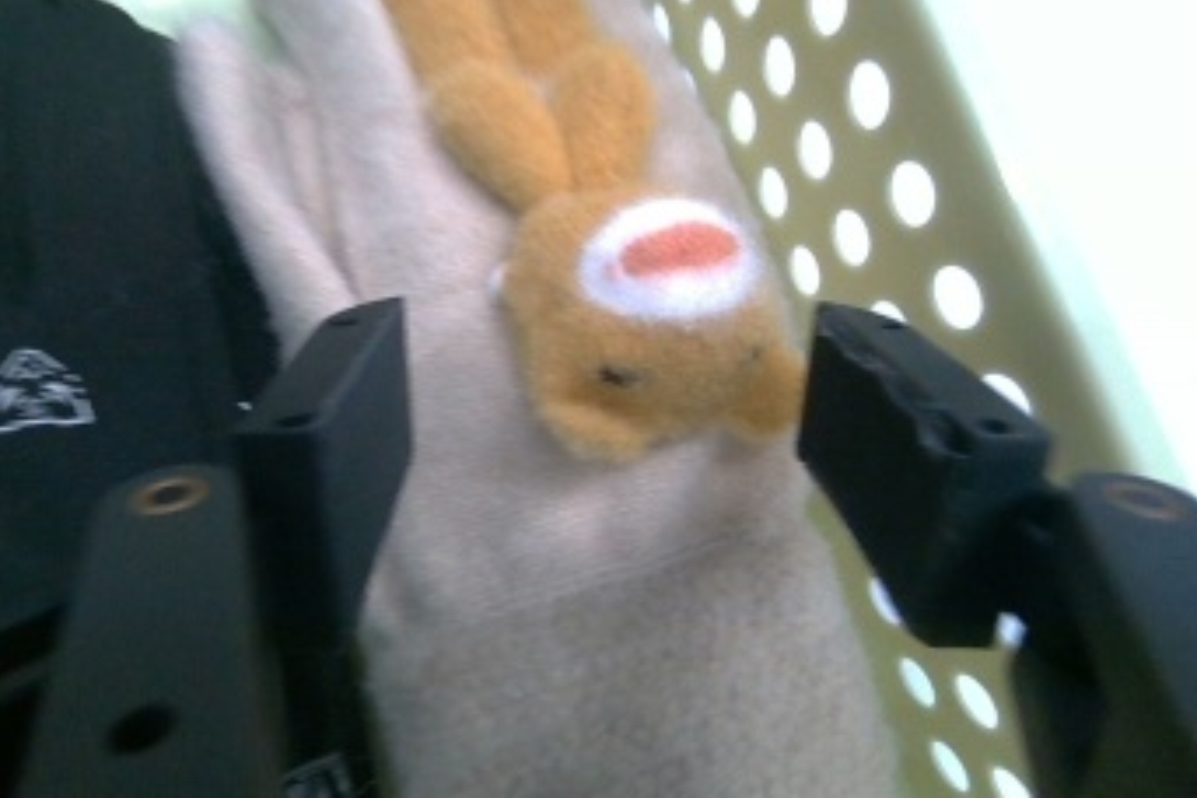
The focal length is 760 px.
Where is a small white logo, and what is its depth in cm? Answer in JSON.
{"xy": [33, 386], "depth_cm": 11.7}
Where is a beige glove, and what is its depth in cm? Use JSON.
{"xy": [554, 537], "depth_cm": 11.5}
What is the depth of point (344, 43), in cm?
13.5
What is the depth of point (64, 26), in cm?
13.5
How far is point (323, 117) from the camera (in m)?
0.135
